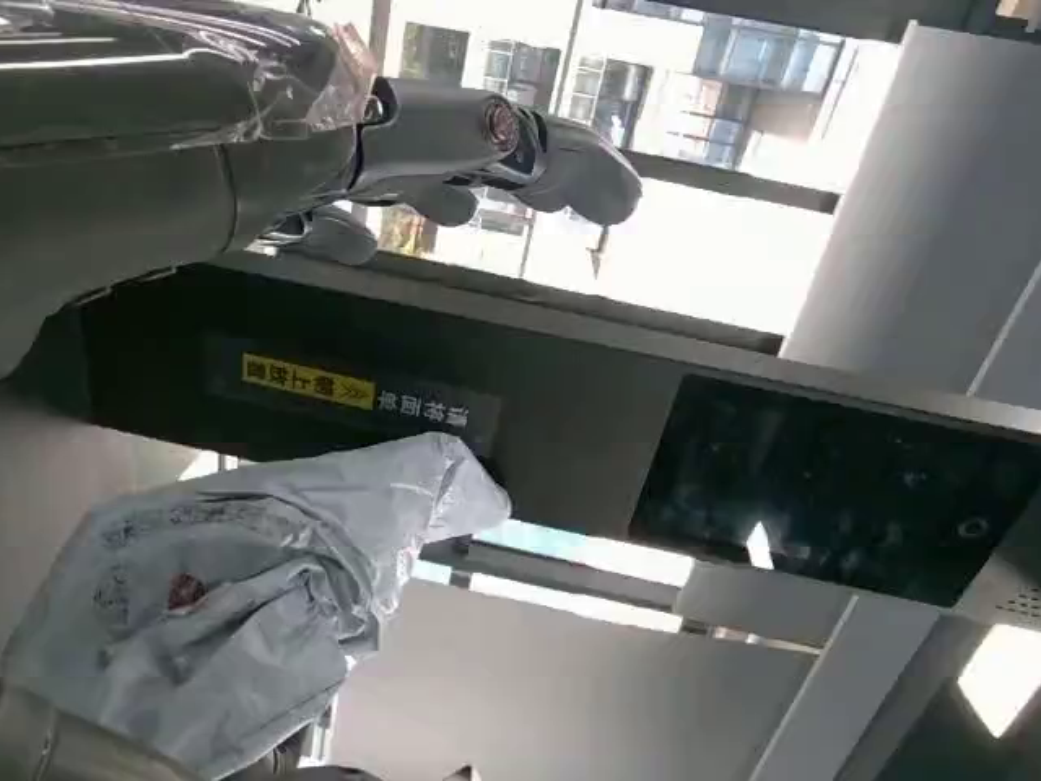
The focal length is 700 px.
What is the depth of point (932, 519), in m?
0.447
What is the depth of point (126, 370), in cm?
50.7
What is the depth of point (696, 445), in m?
0.456
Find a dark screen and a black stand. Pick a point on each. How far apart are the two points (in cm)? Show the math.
Dark screen: at (836, 490), depth: about 45.1 cm
Black stand: at (532, 409), depth: about 46.6 cm
Offset across the image: about 20.4 cm
Depth offset = 46.6 - 45.1 = 1.5 cm
Straight-line distance = sqrt(offset across the image^2 + depth offset^2) = sqrt(20.4^2 + 1.5^2) = 20.5 cm
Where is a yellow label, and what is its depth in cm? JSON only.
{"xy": [309, 379], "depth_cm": 48.3}
